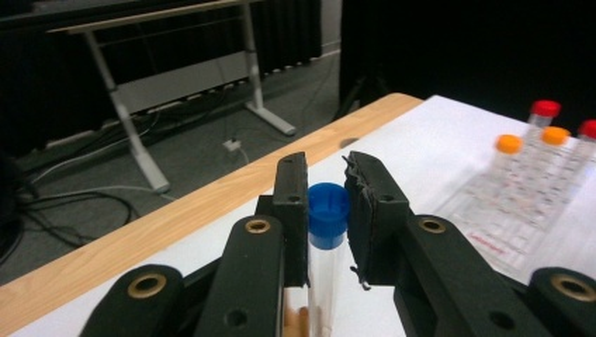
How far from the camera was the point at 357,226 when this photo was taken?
8.6cm

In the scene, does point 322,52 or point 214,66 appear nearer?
point 214,66

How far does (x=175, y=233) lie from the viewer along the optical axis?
407 mm

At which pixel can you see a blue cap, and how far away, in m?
[328,211], 0.089 m

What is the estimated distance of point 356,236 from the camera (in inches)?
3.42

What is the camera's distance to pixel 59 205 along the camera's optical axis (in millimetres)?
1373

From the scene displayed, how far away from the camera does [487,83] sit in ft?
3.308

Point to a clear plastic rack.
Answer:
(513,211)

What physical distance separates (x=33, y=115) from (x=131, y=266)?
1.796 metres

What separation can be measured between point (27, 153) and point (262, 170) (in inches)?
73.23

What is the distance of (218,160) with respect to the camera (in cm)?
158.4

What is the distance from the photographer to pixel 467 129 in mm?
537

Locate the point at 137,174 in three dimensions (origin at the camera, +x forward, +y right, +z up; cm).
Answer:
(152.9, -80.9, -2.9)

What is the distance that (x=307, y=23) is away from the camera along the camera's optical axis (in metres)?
2.440

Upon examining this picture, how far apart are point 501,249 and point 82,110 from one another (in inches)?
83.43

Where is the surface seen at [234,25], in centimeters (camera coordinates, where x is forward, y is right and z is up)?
(201.5, -42.4, 94.9)

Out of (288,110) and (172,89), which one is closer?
(172,89)

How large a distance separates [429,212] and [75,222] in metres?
1.444

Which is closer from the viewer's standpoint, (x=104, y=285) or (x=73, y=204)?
(x=104, y=285)
